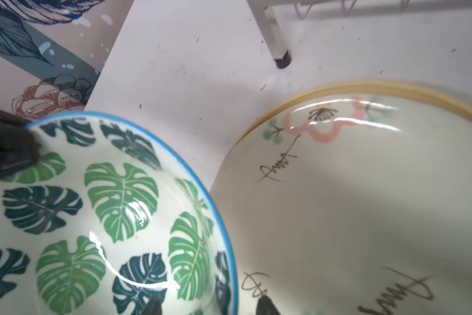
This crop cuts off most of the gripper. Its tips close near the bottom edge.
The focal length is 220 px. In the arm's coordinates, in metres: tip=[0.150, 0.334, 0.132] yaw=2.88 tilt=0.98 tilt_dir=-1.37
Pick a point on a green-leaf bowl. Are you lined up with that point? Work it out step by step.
Green-leaf bowl: pixel (99, 241)
Where the gripper would land if it went straight down: (209, 306)
Error right in the picture ~ -0.069 m
Error up in the picture ~ 0.029 m
Picture right, in the arm's axes = (cos(yaw), sin(yaw)) = (cos(2.88), sin(2.88)) = (-0.966, 0.259)
Picture up, in the arm's axes = (-sin(yaw), cos(yaw)) = (-0.259, -0.966)
Move = error right * picture right + error up * picture up = -0.069 * (-0.966, 0.259) + 0.029 * (-0.259, -0.966) = (0.059, -0.046) m
Target = tip + move = (0.150, 0.334) + (0.059, -0.046) = (0.209, 0.288) m
Length of the move = sqrt(0.059**2 + (-0.046)**2) = 0.075 m
Lined up (within 0.02 m)? 0.075 >= 0.02, so no
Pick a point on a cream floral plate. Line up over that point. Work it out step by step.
Cream floral plate: pixel (374, 207)
Where the gripper would land if it went straight down: (209, 306)
Error right in the picture ~ 0.072 m
Error up in the picture ~ 0.049 m
Picture right, in the arm's axes = (cos(yaw), sin(yaw)) = (cos(2.88), sin(2.88)) = (-0.966, 0.259)
Picture up, in the arm's axes = (-sin(yaw), cos(yaw)) = (-0.259, -0.966)
Move = error right * picture right + error up * picture up = 0.072 * (-0.966, 0.259) + 0.049 * (-0.259, -0.966) = (-0.082, -0.029) m
Target = tip + move = (0.150, 0.334) + (-0.082, -0.029) = (0.068, 0.305) m
Length of the move = sqrt((-0.082)**2 + (-0.029)**2) = 0.087 m
Lined up before the move (within 0.02 m)? 0.087 >= 0.02, so no
